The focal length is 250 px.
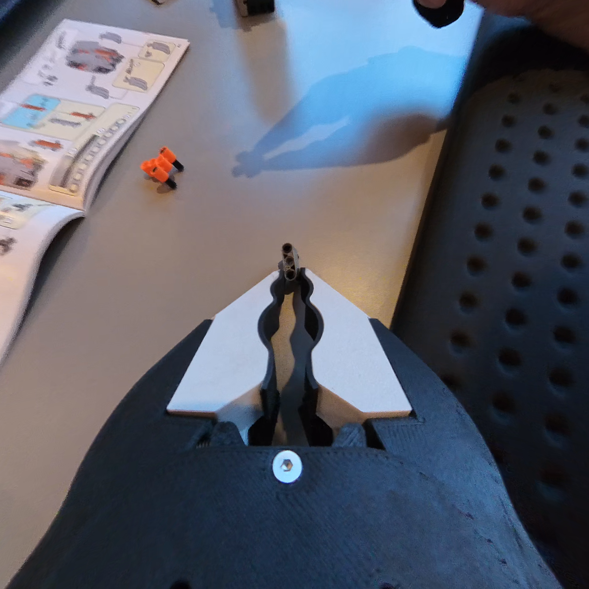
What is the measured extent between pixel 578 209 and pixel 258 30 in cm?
28.6

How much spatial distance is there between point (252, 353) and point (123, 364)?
109 millimetres

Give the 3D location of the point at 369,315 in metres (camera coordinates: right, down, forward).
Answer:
(0.045, 0.012, 0.148)

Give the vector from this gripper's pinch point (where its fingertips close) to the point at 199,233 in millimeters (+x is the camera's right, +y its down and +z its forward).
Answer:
(-64, -27, 15)

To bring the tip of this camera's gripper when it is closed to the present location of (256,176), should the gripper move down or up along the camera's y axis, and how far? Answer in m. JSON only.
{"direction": "up", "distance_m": 0.071}

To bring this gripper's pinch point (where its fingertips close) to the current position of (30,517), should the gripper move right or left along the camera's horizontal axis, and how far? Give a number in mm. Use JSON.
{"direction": "left", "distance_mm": 132}

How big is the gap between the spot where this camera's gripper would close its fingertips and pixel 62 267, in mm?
152

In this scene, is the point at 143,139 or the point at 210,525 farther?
the point at 143,139

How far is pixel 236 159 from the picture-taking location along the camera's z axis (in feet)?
0.604

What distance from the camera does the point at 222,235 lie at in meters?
0.166

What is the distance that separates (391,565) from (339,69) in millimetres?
288

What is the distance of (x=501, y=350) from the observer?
120 millimetres

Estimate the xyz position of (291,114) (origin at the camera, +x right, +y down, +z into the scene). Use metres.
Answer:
(-0.002, -0.143, 0.196)

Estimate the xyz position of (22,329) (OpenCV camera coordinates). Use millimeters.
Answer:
(-167, 21, 151)

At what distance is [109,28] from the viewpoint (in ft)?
0.744

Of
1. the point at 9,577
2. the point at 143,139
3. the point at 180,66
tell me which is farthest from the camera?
the point at 180,66

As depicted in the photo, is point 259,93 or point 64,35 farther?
point 64,35

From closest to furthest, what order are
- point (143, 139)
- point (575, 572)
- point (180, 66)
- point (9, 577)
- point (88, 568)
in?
point (88, 568) → point (575, 572) → point (9, 577) → point (143, 139) → point (180, 66)

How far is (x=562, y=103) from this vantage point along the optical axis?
165mm

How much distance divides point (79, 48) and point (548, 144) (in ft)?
1.237

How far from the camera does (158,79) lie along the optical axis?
0.678 ft

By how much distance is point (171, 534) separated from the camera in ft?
0.137

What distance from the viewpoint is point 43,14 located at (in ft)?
0.775

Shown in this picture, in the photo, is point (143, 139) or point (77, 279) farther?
point (143, 139)

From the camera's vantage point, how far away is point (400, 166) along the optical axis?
0.587 feet

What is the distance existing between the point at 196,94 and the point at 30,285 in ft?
0.611

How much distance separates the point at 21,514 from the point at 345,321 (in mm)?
189
